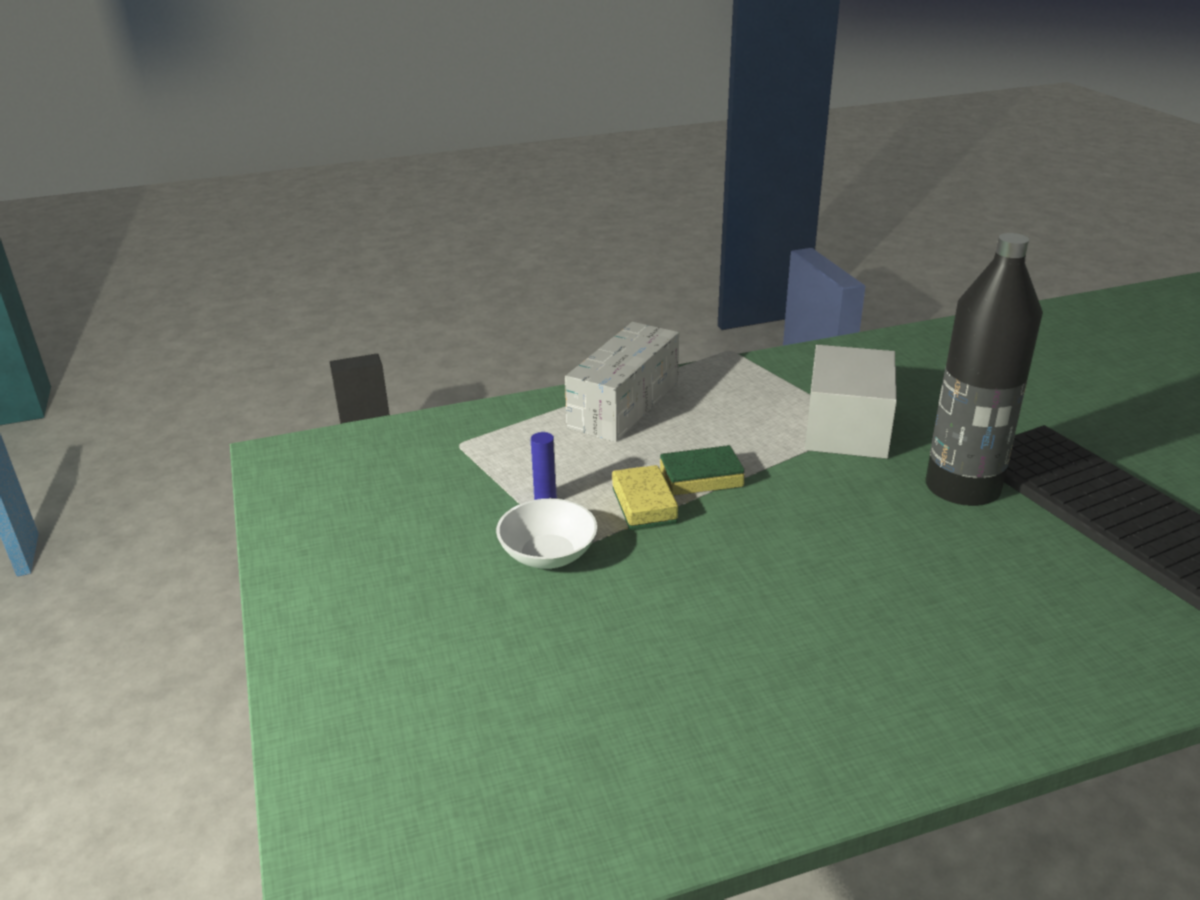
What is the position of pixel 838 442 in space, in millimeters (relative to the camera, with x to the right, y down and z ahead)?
(299, -9, 1300)

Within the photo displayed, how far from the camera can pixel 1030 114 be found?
5.97m

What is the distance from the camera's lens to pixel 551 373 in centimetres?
339.6

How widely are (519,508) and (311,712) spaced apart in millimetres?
325

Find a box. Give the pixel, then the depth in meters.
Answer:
(851,401), 1.266 meters

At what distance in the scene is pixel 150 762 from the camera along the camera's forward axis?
6.717 ft

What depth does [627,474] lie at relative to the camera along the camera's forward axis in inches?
48.37

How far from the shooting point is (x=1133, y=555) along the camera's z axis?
110.7 centimetres

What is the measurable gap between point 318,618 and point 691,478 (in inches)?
17.76

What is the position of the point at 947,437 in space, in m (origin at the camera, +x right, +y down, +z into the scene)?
(0.398, -0.014, 1.187)

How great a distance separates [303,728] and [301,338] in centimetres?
289.3

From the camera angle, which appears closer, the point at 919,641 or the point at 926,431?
the point at 919,641

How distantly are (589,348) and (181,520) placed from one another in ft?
4.73

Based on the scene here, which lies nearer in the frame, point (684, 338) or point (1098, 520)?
point (1098, 520)

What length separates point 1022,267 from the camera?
3.560ft

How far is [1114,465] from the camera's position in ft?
4.11

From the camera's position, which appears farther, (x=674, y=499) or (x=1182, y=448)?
(x=1182, y=448)

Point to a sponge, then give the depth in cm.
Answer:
(702, 470), 123.7 cm

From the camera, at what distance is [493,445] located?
4.395 ft
